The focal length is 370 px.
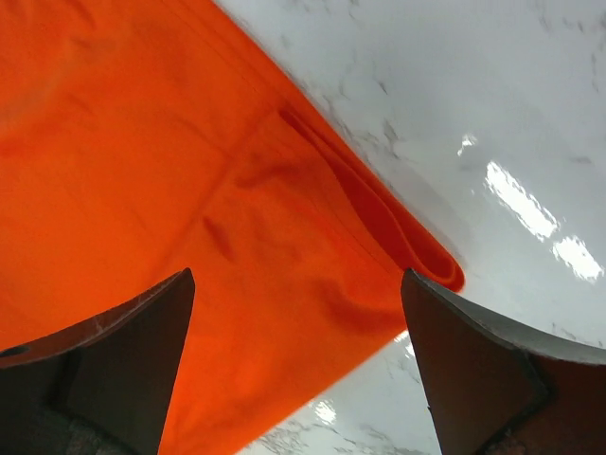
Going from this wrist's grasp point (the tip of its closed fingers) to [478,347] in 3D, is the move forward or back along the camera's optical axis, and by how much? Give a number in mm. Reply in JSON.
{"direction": "back", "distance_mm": 63}

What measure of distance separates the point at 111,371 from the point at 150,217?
0.542ft

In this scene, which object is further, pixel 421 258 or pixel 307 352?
pixel 307 352

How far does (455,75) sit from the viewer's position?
0.166 metres

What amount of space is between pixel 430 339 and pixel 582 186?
0.362 ft

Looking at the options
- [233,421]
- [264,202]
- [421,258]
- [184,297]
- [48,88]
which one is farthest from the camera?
[233,421]

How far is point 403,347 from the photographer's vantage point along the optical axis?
0.210 m

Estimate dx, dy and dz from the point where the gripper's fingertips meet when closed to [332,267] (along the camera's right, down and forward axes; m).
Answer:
(0.019, 0.001, 0.057)

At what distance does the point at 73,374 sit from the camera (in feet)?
0.234

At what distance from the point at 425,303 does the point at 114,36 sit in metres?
0.219

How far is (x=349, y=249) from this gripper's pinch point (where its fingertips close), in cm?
6.0

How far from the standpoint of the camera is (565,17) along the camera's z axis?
5.87 inches

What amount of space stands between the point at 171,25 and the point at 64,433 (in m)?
0.200

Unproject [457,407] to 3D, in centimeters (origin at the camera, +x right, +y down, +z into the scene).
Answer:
(4.2, 4.8, 9.8)

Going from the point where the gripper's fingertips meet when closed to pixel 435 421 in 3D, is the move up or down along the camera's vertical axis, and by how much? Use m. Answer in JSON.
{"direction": "down", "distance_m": 0.039}

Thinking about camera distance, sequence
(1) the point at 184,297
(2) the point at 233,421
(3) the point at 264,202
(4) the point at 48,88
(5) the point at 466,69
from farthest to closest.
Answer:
(2) the point at 233,421 > (4) the point at 48,88 > (3) the point at 264,202 > (5) the point at 466,69 > (1) the point at 184,297

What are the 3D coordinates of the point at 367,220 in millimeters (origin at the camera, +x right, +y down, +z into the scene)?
(35, -4, 193)

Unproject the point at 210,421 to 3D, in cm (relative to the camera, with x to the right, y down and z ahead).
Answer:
(-6.5, 13.9, 26.5)

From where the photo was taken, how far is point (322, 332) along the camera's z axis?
218 mm

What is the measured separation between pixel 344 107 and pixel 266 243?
0.282 ft

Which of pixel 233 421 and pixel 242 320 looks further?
pixel 233 421

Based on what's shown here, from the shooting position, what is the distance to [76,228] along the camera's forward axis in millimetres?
257

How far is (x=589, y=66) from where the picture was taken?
5.94 inches

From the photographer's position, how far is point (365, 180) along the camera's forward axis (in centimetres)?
19.0

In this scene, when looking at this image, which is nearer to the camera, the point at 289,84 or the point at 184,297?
the point at 184,297

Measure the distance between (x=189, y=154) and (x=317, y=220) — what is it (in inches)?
3.33

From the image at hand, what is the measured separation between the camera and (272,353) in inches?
9.21
